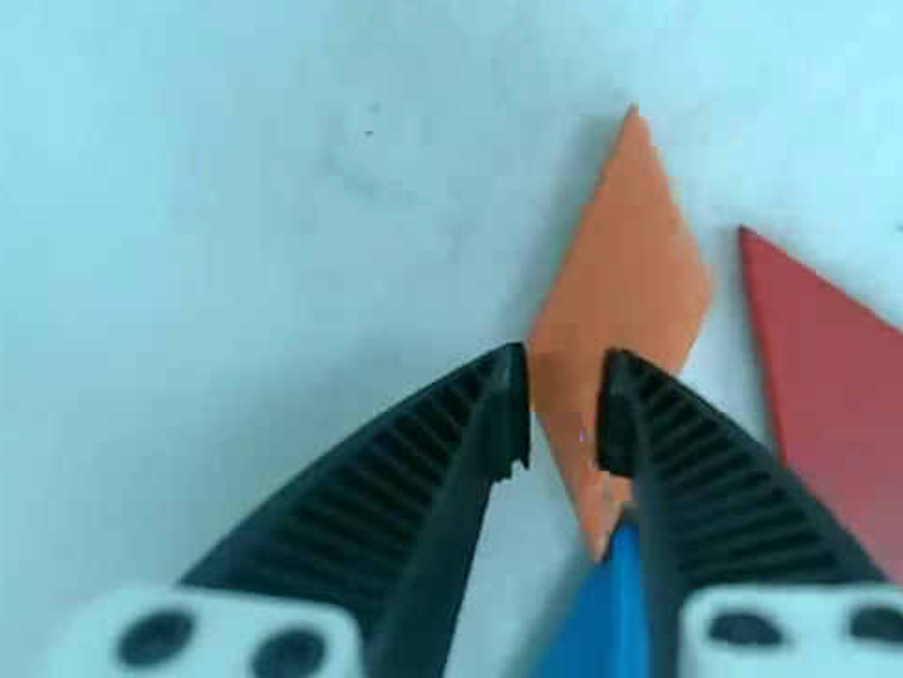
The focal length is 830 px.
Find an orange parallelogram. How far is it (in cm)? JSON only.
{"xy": [625, 255], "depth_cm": 14.6}
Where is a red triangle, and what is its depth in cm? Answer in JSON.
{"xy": [902, 438], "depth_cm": 13.5}
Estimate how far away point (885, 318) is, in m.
0.142
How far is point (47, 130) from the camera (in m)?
0.161
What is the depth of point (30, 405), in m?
0.164
